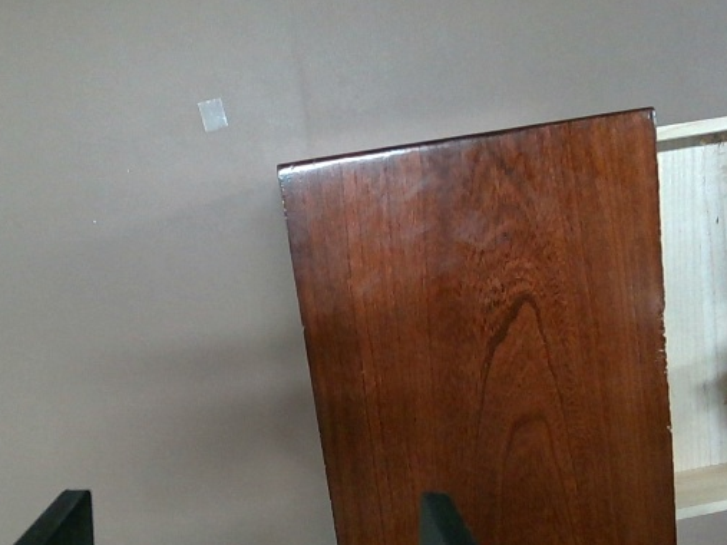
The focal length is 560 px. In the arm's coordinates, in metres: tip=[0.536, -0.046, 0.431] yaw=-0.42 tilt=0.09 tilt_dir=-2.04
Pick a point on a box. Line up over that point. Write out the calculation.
Box: at (481, 346)
Going straight down, the gripper lands at: (285, 280)
Error right in the picture ≈ 0.142 m
Error up in the picture ≈ -0.017 m
Picture right, in the arm's axes = (cos(yaw), sin(yaw)) = (cos(-0.42), sin(-0.42)) = (0.913, -0.408)
Picture up, in the arm's axes = (-sin(yaw), cos(yaw)) = (0.408, 0.913)
Move = error right · picture right + error up · picture up = 0.142 · (0.913, -0.408) + (-0.017) · (0.408, 0.913) = (0.123, -0.073) m
Target = tip + move = (0.536, -0.046) + (0.123, -0.073) = (0.659, -0.119) m
Distance to move = √(0.123² + (-0.073)²) = 0.143 m
Already lined up (within 0.02 m)? 0.143 ≥ 0.02, so no
